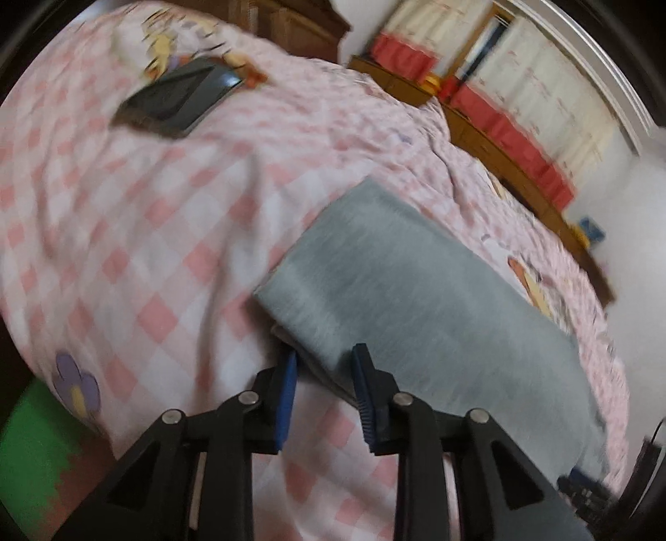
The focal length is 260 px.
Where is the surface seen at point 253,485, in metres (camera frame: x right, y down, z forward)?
(-0.029, 0.085, 0.080)

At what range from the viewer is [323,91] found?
1.249 ft

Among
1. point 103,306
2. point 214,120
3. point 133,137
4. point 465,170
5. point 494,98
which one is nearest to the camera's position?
point 103,306

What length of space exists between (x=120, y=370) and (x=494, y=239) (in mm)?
514

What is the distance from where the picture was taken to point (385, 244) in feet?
0.48

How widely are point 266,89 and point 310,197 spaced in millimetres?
239

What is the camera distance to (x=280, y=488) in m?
0.08

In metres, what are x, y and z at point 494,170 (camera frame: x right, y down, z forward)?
(1.541, -1.015, 1.735)

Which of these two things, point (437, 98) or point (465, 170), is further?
point (437, 98)

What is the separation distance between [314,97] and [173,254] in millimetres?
352

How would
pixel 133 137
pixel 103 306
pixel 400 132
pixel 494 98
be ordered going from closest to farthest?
pixel 103 306, pixel 133 137, pixel 400 132, pixel 494 98

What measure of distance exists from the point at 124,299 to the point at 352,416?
0.12 m

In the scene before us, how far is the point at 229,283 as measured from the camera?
4.08 inches

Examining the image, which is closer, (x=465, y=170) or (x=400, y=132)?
(x=400, y=132)

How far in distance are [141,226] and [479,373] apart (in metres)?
0.21

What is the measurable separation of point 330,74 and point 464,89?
2.17 meters

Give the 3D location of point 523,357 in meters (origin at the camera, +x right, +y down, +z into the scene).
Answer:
(0.160, 0.059, 0.150)

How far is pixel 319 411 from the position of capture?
0.11m

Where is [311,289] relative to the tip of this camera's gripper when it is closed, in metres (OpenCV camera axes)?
(-0.005, -0.032, -0.013)

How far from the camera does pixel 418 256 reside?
153mm

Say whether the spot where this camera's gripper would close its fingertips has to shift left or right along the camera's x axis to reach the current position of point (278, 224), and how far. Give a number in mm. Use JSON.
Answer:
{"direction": "left", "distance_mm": 22}

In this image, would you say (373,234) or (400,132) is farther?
(400,132)

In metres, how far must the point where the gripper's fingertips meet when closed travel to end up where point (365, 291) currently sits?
0.04

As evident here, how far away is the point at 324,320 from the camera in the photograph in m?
0.12

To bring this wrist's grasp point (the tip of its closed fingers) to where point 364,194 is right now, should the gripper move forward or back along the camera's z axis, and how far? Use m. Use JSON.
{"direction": "forward", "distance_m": 0.030}

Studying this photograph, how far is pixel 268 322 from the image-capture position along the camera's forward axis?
0.354 feet

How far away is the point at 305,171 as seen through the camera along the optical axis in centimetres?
14.9
